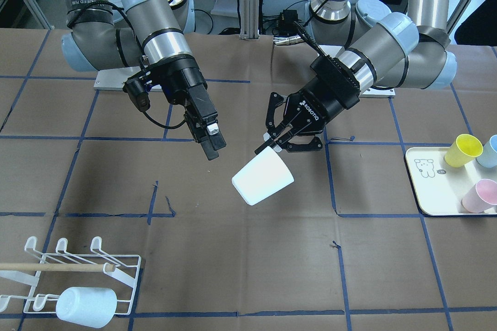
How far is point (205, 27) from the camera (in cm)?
227.1
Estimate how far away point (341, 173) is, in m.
0.933
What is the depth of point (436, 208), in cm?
88.9
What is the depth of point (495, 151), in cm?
90.6
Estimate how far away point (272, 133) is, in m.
0.531
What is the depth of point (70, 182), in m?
0.876
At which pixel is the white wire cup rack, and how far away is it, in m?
(56, 274), 0.754 m
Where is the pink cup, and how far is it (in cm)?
(487, 194), 87.3 cm
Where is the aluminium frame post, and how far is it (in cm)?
(249, 9), 109.0 cm
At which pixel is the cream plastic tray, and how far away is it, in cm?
(440, 188), 92.0 cm
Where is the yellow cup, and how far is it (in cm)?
(465, 148), 93.7 cm
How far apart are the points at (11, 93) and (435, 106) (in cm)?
138.7
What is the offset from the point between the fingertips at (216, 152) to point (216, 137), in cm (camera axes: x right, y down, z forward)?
0.8, -2.2, -5.4
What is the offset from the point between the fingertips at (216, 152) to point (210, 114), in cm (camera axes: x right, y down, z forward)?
0.2, -5.7, -6.7
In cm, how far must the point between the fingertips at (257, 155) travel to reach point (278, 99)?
9.9
